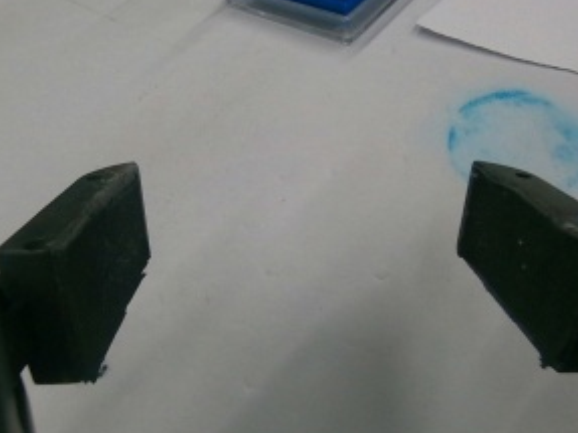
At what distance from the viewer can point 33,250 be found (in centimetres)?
6.8

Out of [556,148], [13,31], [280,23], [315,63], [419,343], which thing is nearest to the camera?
[419,343]

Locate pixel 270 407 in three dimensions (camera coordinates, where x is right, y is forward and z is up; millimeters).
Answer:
(-5, 122, -54)

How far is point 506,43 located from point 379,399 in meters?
0.148

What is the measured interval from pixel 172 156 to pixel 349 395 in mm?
121

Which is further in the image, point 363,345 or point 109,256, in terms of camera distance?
point 363,345

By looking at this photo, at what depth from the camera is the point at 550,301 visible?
0.252ft

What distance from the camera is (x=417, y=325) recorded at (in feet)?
0.414

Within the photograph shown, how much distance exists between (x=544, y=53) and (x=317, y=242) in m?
0.118

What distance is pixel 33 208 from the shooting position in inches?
7.46

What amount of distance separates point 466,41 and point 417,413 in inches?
5.84

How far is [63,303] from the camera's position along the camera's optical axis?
7.0cm

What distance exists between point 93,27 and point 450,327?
0.871 feet

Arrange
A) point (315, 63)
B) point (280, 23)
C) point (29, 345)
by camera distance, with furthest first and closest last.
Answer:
point (280, 23), point (315, 63), point (29, 345)

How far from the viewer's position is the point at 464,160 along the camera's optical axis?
0.153 metres

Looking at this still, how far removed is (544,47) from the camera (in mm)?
172

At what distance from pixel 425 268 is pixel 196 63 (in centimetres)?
15.6

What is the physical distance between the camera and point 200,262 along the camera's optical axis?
15.4 cm

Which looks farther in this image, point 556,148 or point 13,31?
point 13,31

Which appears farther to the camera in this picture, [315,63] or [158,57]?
[158,57]

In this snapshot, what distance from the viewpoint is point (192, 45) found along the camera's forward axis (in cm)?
23.0

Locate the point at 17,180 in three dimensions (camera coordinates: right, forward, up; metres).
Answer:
(-0.128, 0.203, 0.017)

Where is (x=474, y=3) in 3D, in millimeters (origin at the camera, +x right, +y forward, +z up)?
(83, 196, 96)
